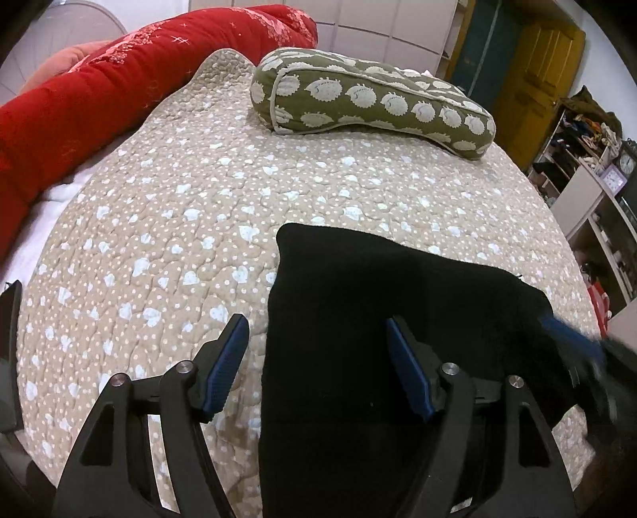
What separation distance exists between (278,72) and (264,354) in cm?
30.7

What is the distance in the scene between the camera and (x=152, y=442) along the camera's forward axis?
9.0 centimetres

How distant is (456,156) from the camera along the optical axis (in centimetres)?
34.7

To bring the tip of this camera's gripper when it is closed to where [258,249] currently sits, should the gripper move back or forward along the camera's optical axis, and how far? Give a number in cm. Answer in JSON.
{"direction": "forward", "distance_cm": 5.1}

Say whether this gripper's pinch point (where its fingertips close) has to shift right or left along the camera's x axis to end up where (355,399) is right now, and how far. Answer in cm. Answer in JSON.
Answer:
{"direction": "right", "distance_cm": 2.0}

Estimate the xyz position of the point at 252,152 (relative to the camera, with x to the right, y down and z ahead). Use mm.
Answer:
(-75, -130, 267)

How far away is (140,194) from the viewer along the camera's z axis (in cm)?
20.2

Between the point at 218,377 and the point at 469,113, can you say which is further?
the point at 469,113

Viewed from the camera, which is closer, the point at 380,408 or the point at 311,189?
the point at 380,408

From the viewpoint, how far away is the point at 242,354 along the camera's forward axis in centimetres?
10.8

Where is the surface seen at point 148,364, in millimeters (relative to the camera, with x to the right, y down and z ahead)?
(-106, 66, 120)

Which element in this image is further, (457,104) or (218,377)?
(457,104)

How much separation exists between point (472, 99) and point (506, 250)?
324.4 centimetres

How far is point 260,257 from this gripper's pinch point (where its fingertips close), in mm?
72

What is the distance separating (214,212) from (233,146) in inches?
5.04

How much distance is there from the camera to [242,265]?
0.172 meters

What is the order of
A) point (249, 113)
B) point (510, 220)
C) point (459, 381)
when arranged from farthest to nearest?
point (249, 113) → point (510, 220) → point (459, 381)

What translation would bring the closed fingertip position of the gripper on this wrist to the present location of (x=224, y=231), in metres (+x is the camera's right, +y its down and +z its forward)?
(-0.073, -0.059, 0.059)

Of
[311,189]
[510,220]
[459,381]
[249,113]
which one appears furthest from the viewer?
[249,113]

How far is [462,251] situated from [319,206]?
0.147 metres

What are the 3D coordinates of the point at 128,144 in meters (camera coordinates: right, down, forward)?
(-0.268, -0.168, 0.247)

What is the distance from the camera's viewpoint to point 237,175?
0.776ft

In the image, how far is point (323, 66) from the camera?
0.239 m

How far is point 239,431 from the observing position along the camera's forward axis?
108 millimetres

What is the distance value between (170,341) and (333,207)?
6.84 inches

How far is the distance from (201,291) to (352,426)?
12.6cm

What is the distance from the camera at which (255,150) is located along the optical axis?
271mm
